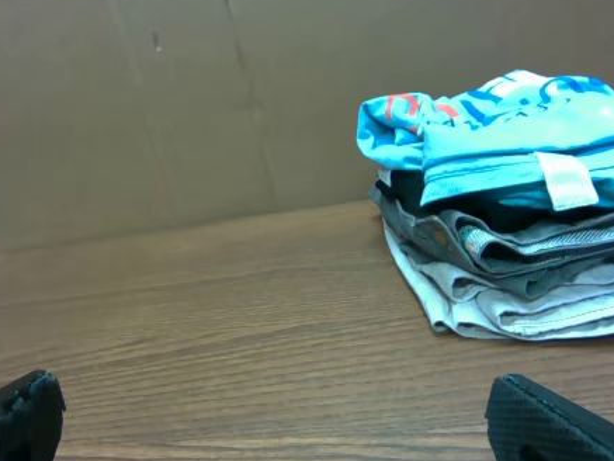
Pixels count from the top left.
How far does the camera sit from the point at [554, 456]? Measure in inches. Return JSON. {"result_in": 3.0}
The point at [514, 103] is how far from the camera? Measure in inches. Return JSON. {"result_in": 16.4}
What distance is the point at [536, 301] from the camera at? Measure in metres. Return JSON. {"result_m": 0.349}
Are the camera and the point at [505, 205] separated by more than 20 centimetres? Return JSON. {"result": true}
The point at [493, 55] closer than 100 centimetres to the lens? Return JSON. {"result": true}
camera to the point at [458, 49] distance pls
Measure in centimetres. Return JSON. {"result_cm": 56.2}
